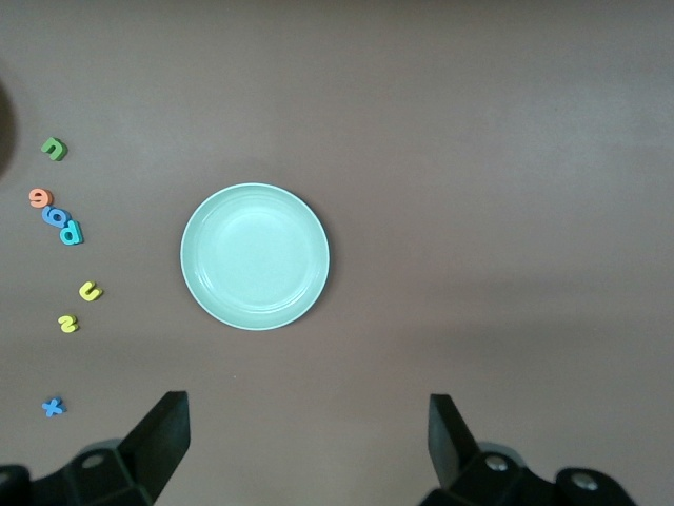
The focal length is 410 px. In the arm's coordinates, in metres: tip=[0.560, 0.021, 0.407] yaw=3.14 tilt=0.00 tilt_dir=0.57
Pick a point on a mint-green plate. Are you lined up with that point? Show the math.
Mint-green plate: pixel (254, 248)
Going straight down, the gripper lands at: (330, 265)
Offset right in the picture ≈ -0.104 m
Offset up in the picture ≈ 0.023 m
Picture right, in the arm's axes = (cos(yaw), sin(yaw)) = (cos(3.14), sin(3.14)) = (-1.000, 0.002)
Picture up, in the arm's axes = (-sin(yaw), cos(yaw)) = (-0.002, -1.000)
Move = offset right * picture right + offset up * picture up = -0.104 * (-1.000, 0.002) + 0.023 * (-0.002, -1.000) = (0.104, -0.023) m
Goal = tip + move = (0.560, 0.021) + (0.104, -0.023) = (0.664, -0.002) m
Length of the move = sqrt(0.104^2 + (-0.023)^2) = 0.107 m
Lined up (within 0.02 m)? 0.107 >= 0.02, so no
